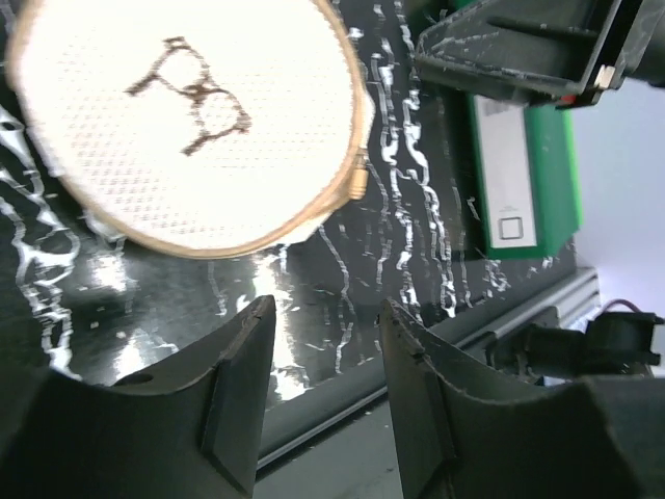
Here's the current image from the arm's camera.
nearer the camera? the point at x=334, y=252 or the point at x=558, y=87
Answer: The point at x=558, y=87
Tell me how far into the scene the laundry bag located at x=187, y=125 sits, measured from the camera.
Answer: 197 mm
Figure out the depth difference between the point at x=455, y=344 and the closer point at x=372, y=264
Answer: 88 mm
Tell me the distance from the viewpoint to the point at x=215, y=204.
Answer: 199 mm
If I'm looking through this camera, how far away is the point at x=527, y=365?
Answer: 509 mm
